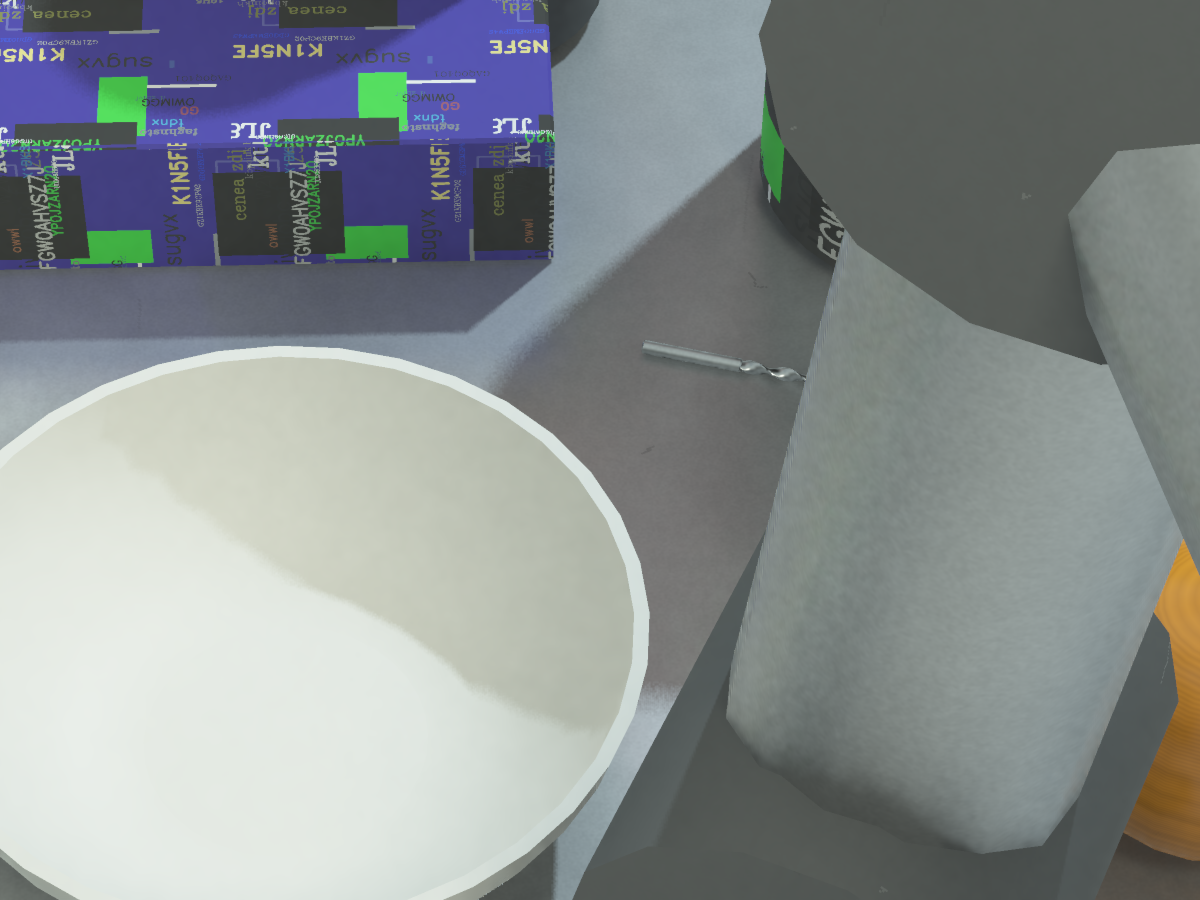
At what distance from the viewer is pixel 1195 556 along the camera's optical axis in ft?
1.580

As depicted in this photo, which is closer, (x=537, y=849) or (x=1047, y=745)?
(x=1047, y=745)

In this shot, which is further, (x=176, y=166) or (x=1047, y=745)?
(x=176, y=166)

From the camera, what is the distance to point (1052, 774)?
2.000 ft

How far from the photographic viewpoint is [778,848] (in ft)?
2.003

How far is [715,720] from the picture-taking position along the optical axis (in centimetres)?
63.6

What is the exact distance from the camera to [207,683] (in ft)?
2.594

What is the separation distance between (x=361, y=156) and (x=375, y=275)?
0.035 meters

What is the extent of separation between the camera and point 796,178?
85.9 centimetres

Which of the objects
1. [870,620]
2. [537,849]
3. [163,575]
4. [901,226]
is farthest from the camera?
[163,575]

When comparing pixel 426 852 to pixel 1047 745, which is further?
pixel 426 852

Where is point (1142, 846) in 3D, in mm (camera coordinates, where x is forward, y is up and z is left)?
(774, -79, -108)

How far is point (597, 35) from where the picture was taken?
0.922 m

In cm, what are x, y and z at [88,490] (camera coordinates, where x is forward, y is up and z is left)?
(79.5, -0.8, 10.5)

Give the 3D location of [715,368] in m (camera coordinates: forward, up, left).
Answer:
(0.854, 0.018, -0.025)

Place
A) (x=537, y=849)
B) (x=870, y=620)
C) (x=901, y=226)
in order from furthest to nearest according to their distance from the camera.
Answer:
(x=537, y=849)
(x=870, y=620)
(x=901, y=226)

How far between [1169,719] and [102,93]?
30.0 centimetres

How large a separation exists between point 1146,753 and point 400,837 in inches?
6.65

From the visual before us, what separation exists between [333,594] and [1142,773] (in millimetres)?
206

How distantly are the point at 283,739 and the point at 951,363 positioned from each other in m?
0.286

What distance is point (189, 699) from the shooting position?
0.788 meters

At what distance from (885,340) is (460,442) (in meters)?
0.271

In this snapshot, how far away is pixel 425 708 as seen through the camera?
78.7cm
